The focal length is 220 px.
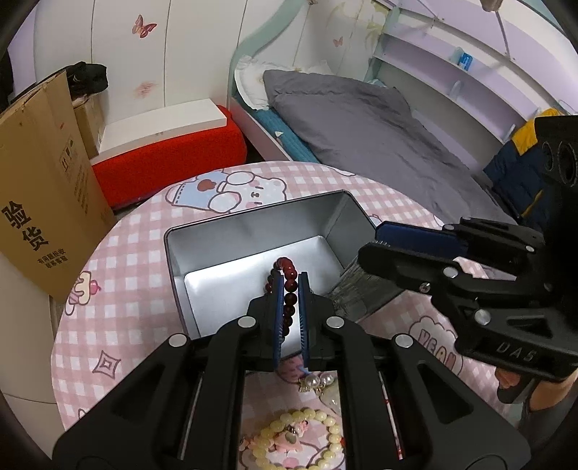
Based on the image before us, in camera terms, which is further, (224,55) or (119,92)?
(224,55)

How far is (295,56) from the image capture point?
3.646ft

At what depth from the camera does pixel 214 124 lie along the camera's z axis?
926mm

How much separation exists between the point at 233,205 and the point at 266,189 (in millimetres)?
44

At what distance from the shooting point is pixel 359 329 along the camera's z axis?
7.2cm

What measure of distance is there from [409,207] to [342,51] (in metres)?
1.497

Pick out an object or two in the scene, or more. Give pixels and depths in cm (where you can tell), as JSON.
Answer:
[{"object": "grey quilt", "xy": [361, 123], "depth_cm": 91.1}, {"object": "dark red bead bracelet", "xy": [289, 286]}, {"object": "yellow bead bracelet", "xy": [307, 434]}, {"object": "open silver tin box", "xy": [253, 231], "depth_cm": 16.5}]

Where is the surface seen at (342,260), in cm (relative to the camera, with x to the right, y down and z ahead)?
(4.9, 3.6, 20.6)

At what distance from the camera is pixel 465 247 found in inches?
3.90

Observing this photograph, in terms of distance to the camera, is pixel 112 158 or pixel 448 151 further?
pixel 448 151

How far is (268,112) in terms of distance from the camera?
94.7cm

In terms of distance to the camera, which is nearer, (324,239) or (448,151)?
(324,239)

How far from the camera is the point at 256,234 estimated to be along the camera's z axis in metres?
0.169

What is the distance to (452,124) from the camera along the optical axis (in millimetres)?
1106

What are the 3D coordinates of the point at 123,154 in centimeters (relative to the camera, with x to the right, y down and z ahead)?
(-71.1, -28.7, 72.6)

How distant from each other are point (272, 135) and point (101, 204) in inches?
31.02

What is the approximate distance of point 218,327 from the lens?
0.497 feet

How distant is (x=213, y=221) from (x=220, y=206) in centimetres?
9.2
